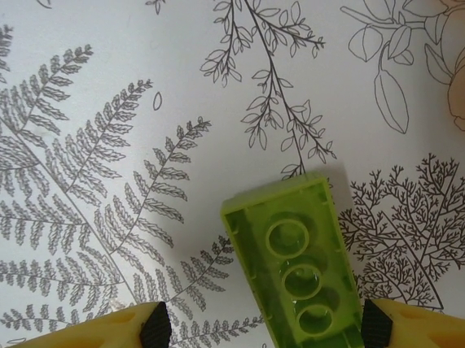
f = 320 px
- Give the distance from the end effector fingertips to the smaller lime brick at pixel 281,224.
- Something like 2.8 cm.
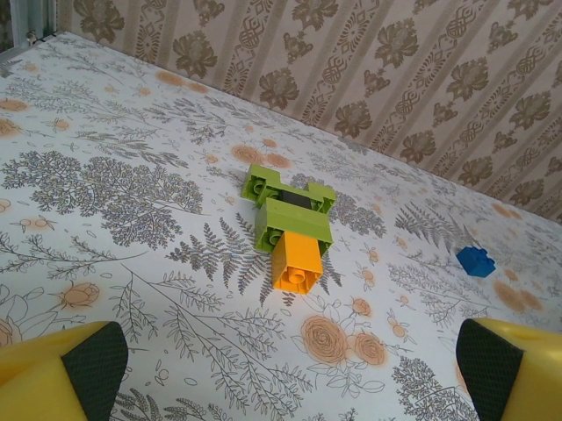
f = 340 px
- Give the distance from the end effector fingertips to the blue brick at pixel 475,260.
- Something like 40.0 cm.
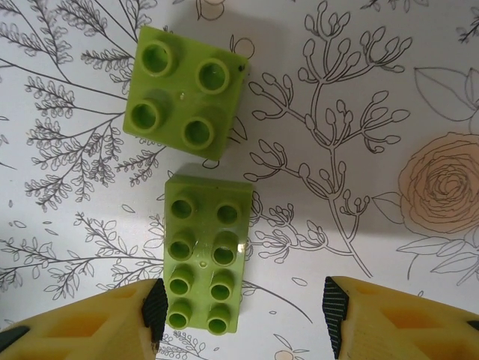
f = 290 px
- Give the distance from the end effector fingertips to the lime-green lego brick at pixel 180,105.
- Something like 6.1 cm.
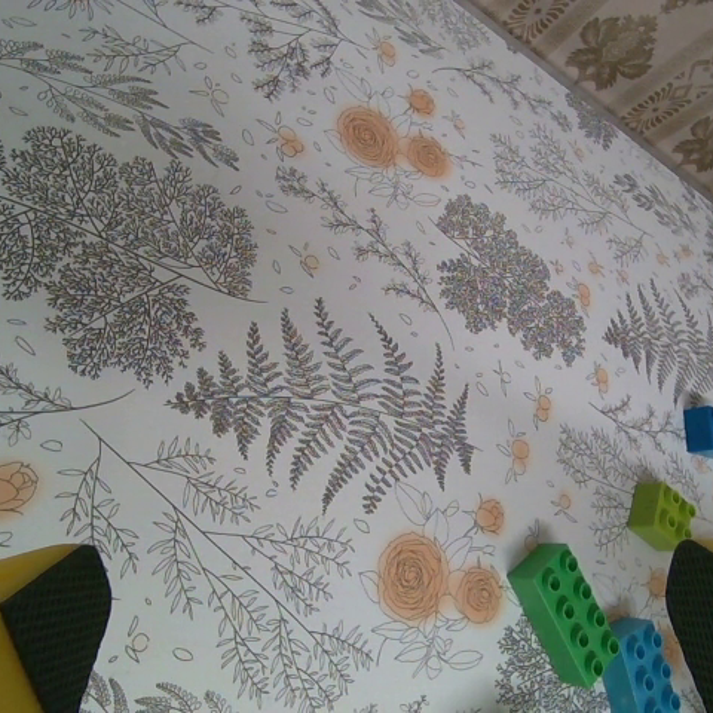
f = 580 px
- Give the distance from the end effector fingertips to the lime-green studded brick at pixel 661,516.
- Something like 31.4 cm.
